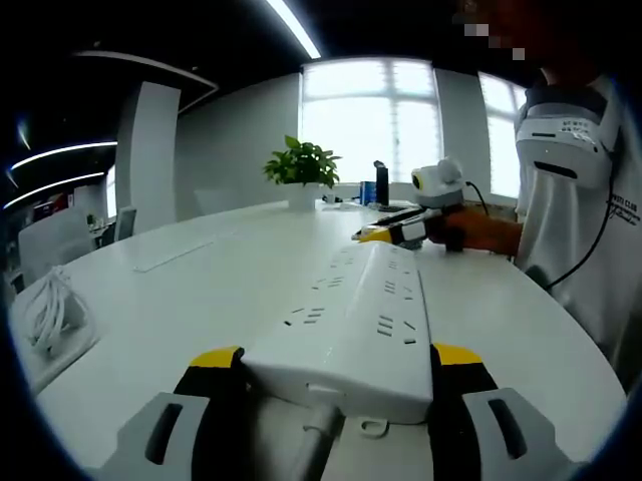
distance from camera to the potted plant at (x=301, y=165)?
approximately 92.8cm
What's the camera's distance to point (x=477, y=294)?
approximately 17.5cm
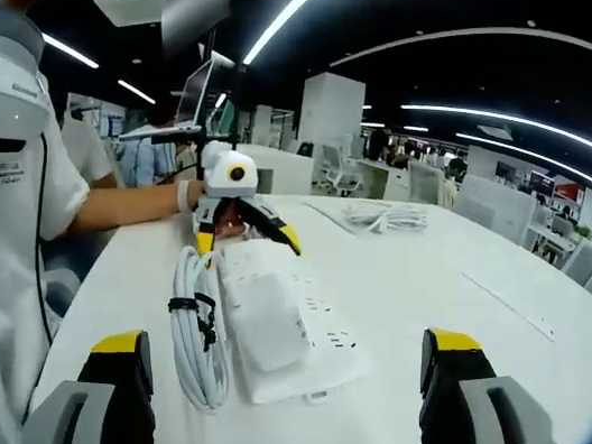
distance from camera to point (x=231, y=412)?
approximately 12.1cm
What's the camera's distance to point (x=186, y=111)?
approximately 76.2cm
